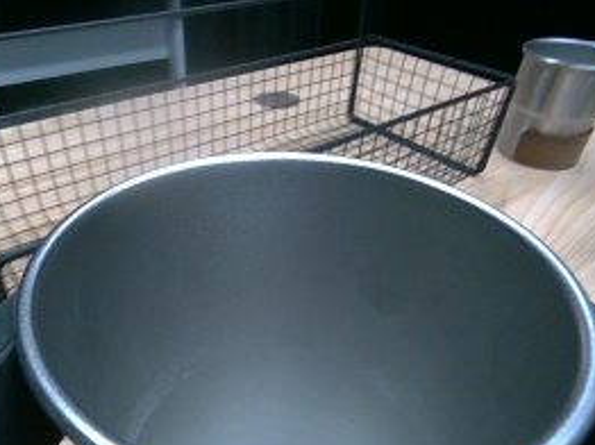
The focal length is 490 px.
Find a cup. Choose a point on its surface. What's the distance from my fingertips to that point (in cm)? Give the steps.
Where the fingertips would meet: at (278, 303), depth ≈ 11.4 cm
Cup: at (571, 69), depth ≈ 36.4 cm
Forward = object depth - fingertip depth = 36.4 - 11.4 = 25.0 cm
Right of the fingertips ≈ 23.9 cm
Down from the fingertips ≈ -15.7 cm
Total distance = sqrt(forward^2 + right^2 + down^2) = sqrt(25.0^2 + 23.9^2 + (-15.7)^2) = 38.0 cm
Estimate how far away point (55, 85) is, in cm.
204.8
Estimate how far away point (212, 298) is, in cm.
11.7
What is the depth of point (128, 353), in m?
0.10
